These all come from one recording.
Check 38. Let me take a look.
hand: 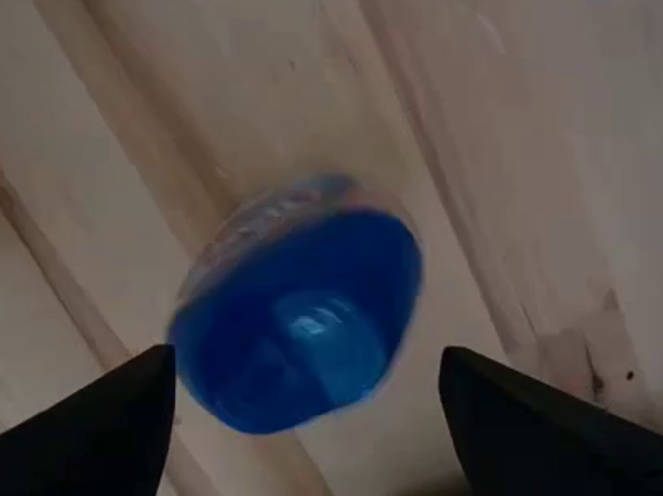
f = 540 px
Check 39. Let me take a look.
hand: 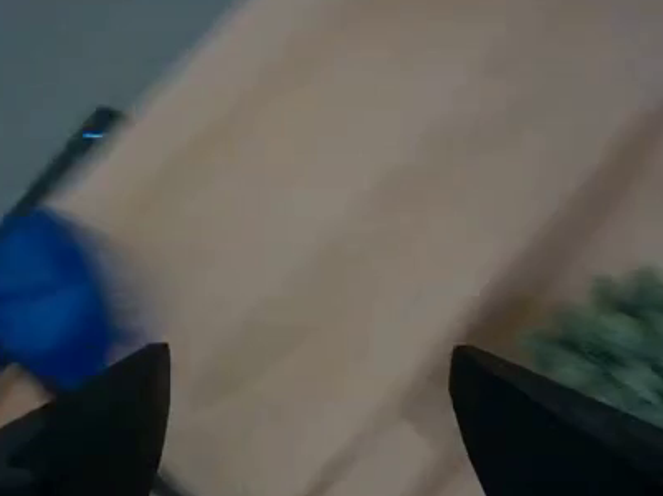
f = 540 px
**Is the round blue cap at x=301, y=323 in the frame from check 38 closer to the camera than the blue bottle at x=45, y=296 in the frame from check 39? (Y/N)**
Y

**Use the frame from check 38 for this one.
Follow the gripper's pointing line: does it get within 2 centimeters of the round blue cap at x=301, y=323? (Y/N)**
Y

